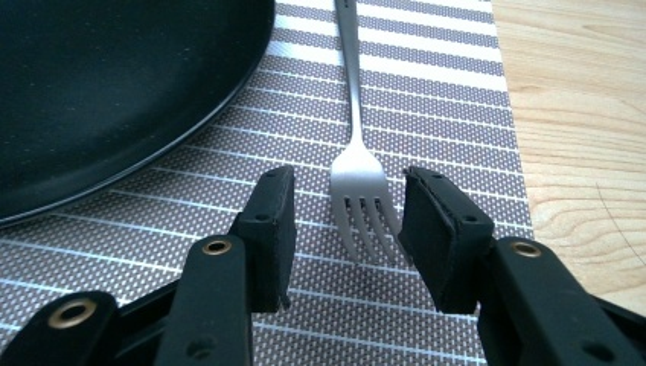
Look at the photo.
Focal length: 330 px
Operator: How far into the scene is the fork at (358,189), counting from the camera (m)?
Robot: Its depth is about 0.133 metres.
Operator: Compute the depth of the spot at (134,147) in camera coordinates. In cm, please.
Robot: Somewhere near 11.6 centimetres.
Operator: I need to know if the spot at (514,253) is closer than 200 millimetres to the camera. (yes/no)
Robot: Yes
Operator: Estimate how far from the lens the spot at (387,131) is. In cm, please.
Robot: It's 15.1 centimetres away.
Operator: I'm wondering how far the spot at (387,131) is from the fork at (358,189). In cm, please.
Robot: Just about 3.5 centimetres.
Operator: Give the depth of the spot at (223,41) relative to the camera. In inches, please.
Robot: Estimated at 6.1 inches.
